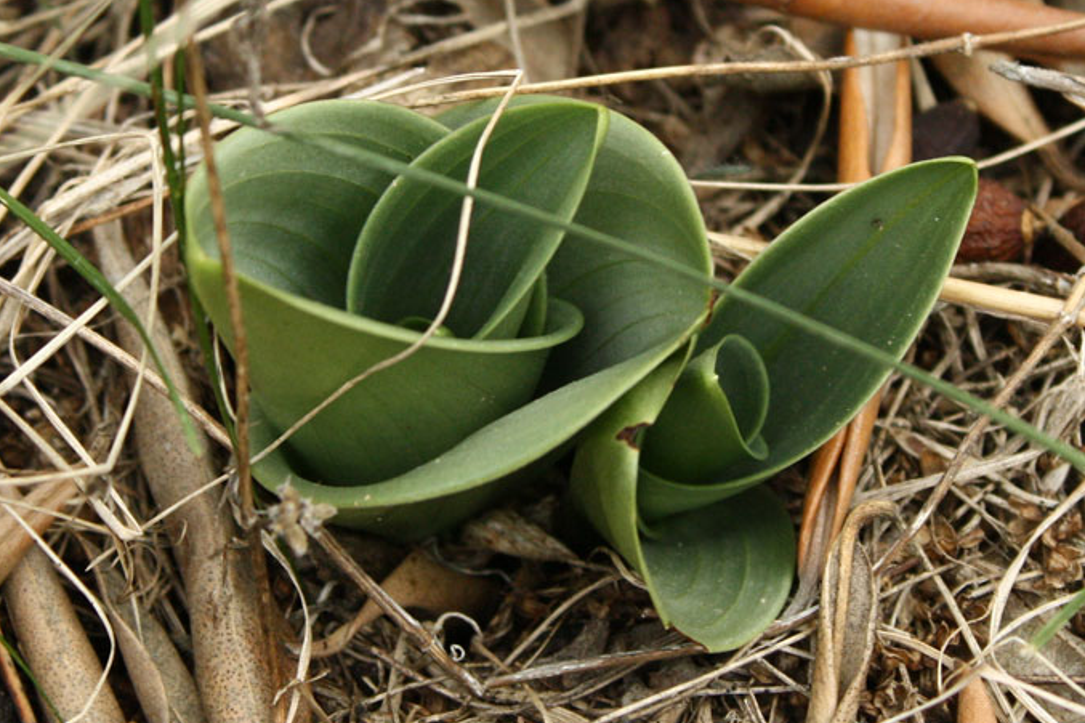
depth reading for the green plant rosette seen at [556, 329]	18.1 cm
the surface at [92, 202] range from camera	20.0 cm
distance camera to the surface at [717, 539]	18.6 cm
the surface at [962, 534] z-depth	18.9 cm
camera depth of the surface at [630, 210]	18.0 cm
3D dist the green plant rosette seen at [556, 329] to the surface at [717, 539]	2.3 cm
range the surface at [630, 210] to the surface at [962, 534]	4.1 cm
